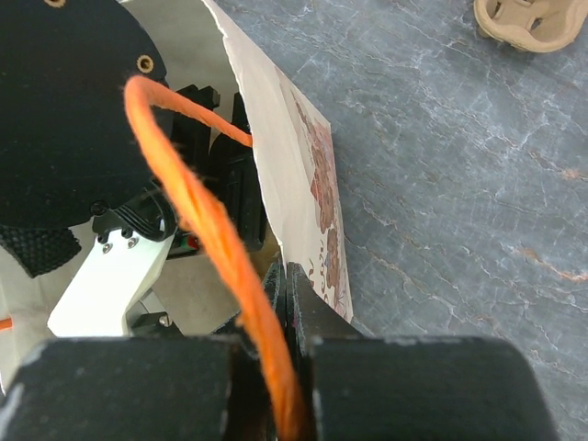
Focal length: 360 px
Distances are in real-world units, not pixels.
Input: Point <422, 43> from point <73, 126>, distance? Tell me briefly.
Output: They're about 423 millimeters apart.
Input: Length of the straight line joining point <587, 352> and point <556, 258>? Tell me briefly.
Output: The distance is about 105 millimeters.
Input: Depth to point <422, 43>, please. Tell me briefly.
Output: About 407 millimeters from the camera.
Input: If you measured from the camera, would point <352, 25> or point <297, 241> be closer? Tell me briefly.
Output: Looks like point <297, 241>.
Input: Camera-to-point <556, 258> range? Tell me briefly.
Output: 389 millimeters, roughly.
